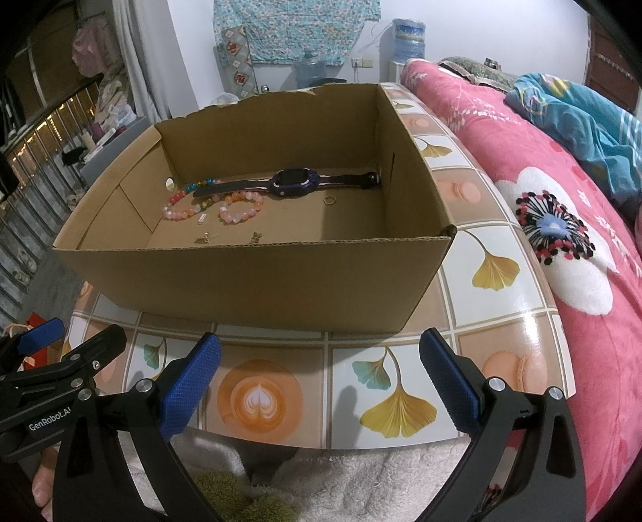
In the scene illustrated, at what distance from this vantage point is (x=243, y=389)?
0.161 m

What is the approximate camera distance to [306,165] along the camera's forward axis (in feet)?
0.971

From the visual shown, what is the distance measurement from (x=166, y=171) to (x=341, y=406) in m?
0.355

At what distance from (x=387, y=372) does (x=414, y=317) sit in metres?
0.049

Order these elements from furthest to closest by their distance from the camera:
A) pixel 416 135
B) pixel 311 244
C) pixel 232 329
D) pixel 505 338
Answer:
pixel 416 135, pixel 232 329, pixel 505 338, pixel 311 244

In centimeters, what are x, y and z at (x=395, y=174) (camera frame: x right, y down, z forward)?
(5.9, -6.9, 17.3)

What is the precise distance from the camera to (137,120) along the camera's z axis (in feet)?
3.498

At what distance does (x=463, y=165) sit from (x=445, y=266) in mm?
164

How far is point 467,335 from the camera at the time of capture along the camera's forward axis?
156 mm

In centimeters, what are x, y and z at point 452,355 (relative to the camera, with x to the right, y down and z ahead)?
(5.1, 3.4, 7.9)

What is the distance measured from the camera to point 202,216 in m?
0.273

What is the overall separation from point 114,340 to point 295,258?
12.5 cm

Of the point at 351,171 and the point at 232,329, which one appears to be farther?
the point at 351,171

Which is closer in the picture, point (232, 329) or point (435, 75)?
point (232, 329)

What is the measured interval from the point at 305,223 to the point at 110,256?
0.180 m

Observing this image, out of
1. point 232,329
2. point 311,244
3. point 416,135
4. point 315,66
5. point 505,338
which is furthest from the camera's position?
point 315,66

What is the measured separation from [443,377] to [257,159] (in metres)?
0.305

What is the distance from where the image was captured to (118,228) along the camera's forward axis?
0.692ft

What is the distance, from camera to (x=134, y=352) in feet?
0.595

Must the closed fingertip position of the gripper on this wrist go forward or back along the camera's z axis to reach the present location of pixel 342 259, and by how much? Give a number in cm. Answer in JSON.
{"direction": "back", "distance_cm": 3.3}

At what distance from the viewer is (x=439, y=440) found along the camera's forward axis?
0.400 feet

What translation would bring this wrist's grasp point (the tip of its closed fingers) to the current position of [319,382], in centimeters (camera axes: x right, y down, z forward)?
(0.0, 4.7, 3.1)

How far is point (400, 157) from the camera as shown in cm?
15.2

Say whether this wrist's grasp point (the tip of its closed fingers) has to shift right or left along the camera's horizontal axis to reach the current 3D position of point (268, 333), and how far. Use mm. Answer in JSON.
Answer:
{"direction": "left", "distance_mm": 40}

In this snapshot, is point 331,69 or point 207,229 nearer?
point 207,229

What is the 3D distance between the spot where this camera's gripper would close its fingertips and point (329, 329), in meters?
0.044

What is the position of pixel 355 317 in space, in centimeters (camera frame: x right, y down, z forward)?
(2.3, 3.3, 14.9)
